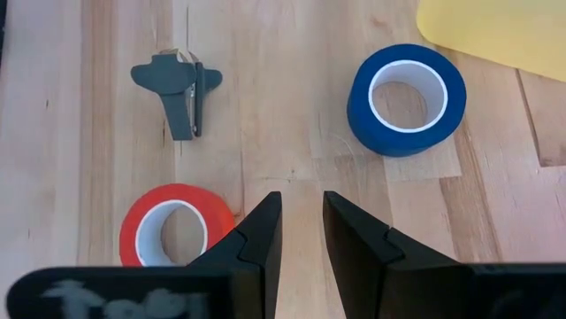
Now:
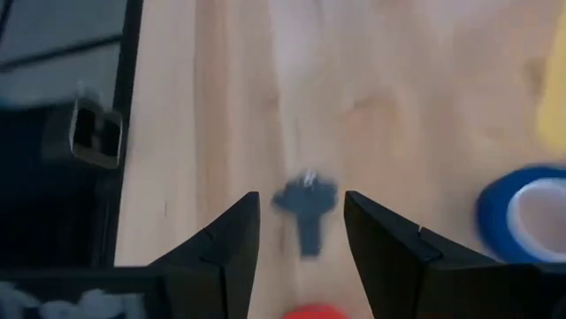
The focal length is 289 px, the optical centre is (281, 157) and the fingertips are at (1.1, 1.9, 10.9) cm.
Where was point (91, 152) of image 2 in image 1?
out of view
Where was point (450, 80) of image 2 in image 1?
out of view
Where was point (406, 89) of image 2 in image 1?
out of view
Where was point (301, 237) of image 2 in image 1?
[169, 119]
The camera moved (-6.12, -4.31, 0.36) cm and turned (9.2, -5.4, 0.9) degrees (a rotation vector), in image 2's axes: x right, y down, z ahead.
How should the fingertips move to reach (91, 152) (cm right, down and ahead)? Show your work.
Same point in image 1: out of view, so can't triangulate
Depth ≈ 21.3 cm
Right of the camera ≈ -14.2 cm
Down from the camera ≈ -0.4 cm
From the fingertips = (right, down, depth) - fingertips = (-14.2, -0.4, 21.3) - (1.1, 1.9, 10.9) = (-15.3, -2.3, 10.4) cm
Would the fingertips close on that exact spot? no
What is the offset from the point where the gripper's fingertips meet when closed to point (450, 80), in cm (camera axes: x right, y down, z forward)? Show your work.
Same point in image 1: out of view, so can't triangulate
Depth ≈ 21.1 cm
Right of the camera ≈ 12.5 cm
Down from the camera ≈ -5.7 cm
From the fingertips = (right, down, depth) - fingertips = (12.5, -5.7, 21.1) - (1.1, 1.9, 10.9) = (11.4, -7.6, 10.2) cm
Would the fingertips close on that exact spot? no
